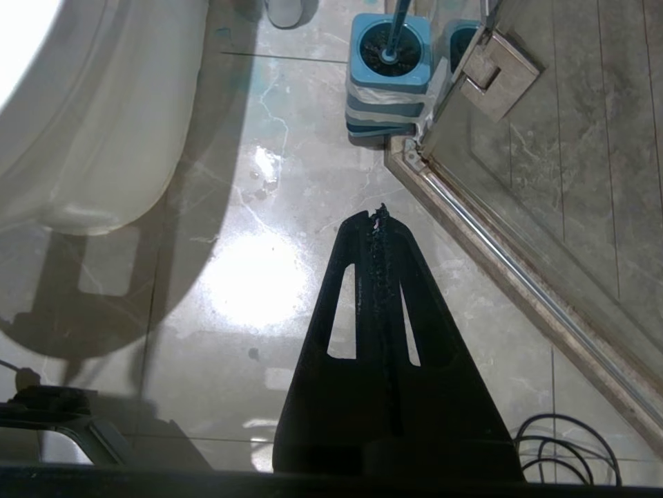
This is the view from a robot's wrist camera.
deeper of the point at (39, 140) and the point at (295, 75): the point at (295, 75)
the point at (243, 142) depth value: 70.9 cm
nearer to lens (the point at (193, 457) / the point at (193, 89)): the point at (193, 457)
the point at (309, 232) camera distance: 69.0 cm
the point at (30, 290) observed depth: 63.8 cm
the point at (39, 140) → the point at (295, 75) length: 47.5 cm
